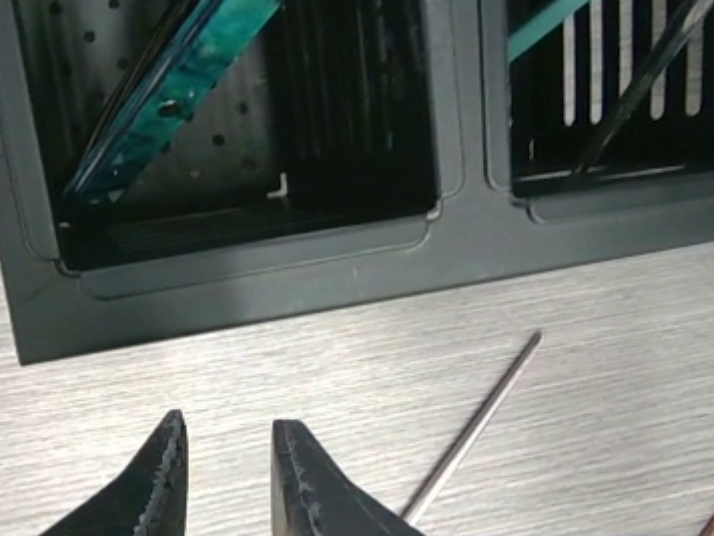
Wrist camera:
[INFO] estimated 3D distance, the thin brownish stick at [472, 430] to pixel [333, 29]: 0.19 m
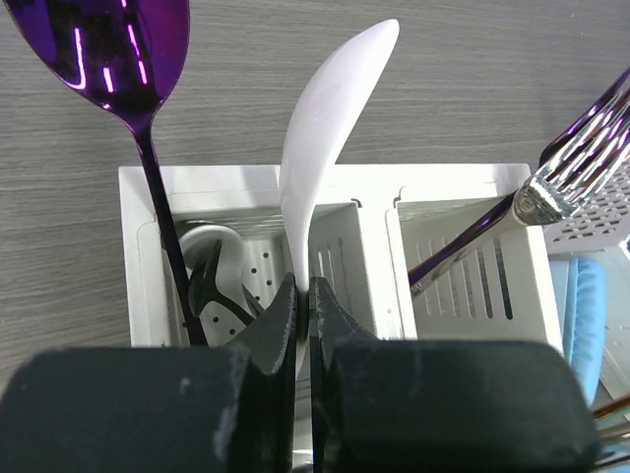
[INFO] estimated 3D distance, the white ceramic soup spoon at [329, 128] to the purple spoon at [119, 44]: 0.05 m
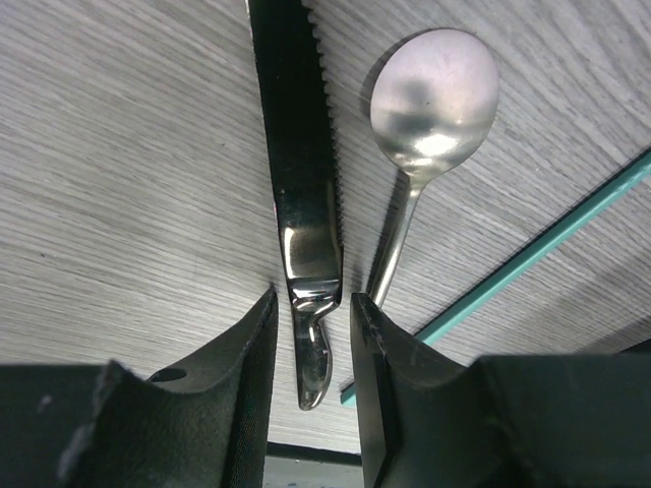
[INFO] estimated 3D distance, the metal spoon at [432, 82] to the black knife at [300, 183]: 0.04 m
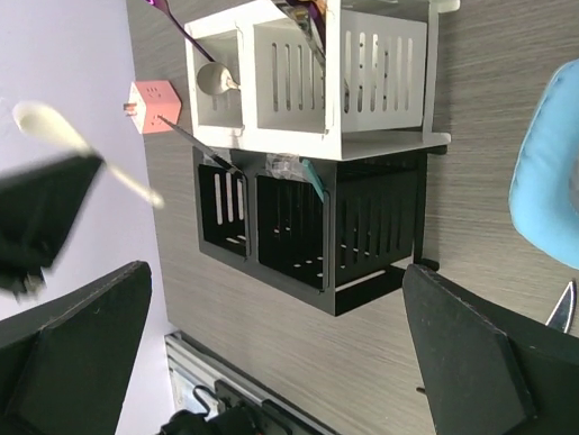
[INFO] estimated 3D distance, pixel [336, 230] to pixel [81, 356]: 0.21 m
